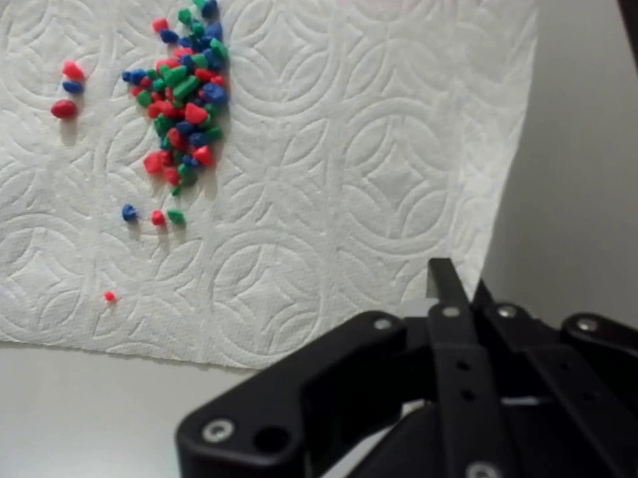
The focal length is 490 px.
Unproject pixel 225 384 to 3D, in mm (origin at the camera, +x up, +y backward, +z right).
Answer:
(-59, -203, -38)

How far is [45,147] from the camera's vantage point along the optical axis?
0.220m

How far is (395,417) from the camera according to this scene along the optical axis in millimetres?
122

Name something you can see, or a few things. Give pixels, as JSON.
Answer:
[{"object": "paper towel", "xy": [391, 179]}]

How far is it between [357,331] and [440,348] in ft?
0.070

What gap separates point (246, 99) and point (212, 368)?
0.109 metres

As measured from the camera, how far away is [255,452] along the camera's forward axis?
0.284 ft

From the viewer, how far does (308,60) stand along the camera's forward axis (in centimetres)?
18.6

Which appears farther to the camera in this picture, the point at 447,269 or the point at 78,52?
the point at 78,52

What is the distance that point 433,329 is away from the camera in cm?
11.6

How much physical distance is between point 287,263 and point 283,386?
9.5cm

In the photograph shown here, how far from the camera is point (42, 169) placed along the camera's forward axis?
21.9 cm

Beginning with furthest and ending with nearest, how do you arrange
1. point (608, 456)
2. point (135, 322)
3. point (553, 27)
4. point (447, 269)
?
point (135, 322) → point (553, 27) → point (447, 269) → point (608, 456)

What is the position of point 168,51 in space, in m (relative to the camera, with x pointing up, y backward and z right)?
(0.077, -0.206, -0.061)

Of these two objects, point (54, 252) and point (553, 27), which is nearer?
point (553, 27)

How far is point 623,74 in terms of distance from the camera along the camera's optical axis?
0.550 feet

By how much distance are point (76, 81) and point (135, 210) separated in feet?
0.200

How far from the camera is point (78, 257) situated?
21.4 centimetres
